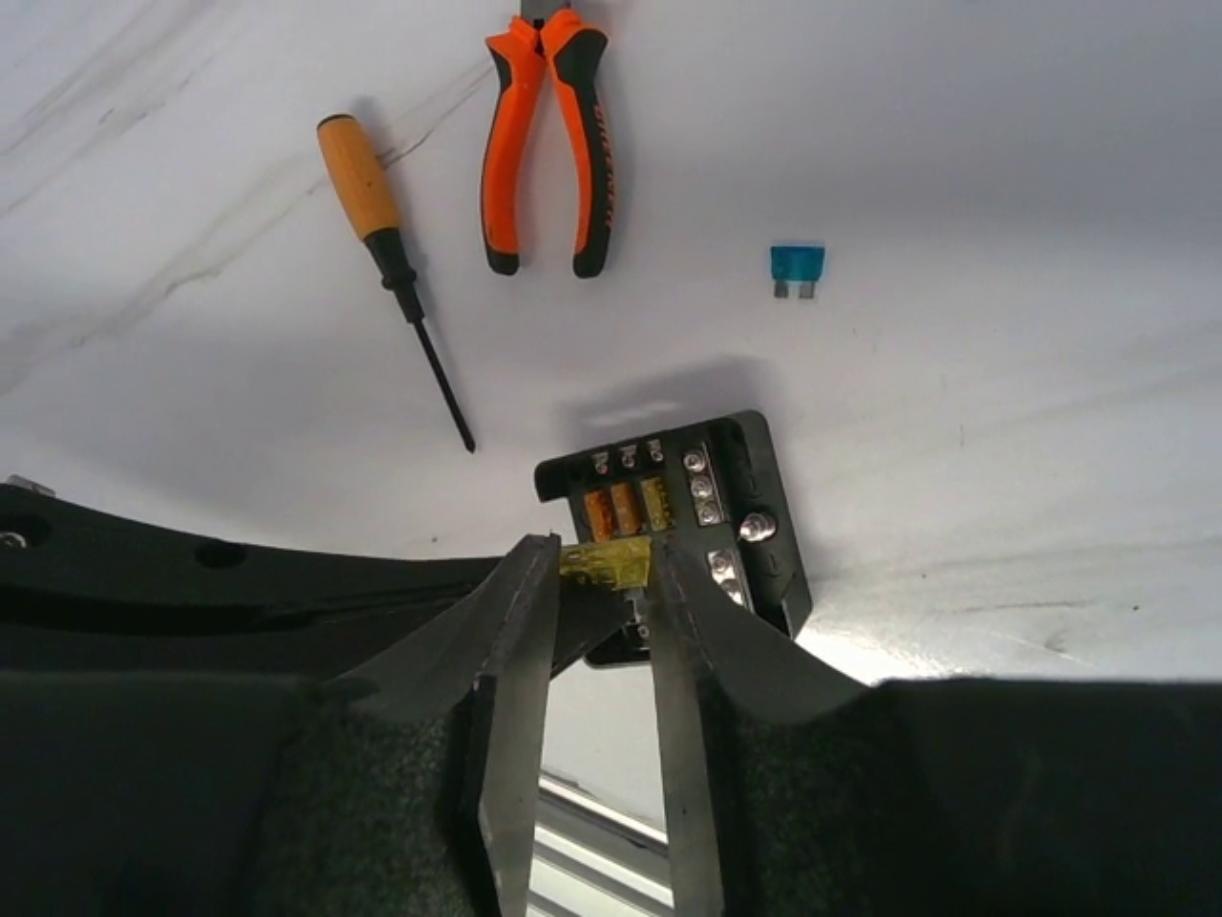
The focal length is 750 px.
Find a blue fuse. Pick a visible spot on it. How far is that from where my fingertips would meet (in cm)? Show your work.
Where the fingertips would meet: at (587, 554), depth ≈ 14.9 cm
Blue fuse: at (795, 262), depth ≈ 26.4 cm
Ahead = object depth - fingertip depth = 26.4 - 14.9 = 11.5 cm
Right of the fingertips ≈ 6.9 cm
Down from the fingertips ≈ -8.9 cm
Straight-line distance = √(ahead² + right² + down²) = √(11.5² + 6.9² + (-8.9)²) = 16.1 cm
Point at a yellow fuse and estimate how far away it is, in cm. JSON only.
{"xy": [652, 488], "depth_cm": 27.2}
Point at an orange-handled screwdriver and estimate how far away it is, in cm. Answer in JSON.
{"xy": [358, 176], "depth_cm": 32.6}
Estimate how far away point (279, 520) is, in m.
0.416
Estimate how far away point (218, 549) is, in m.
0.151
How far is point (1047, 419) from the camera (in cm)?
24.0
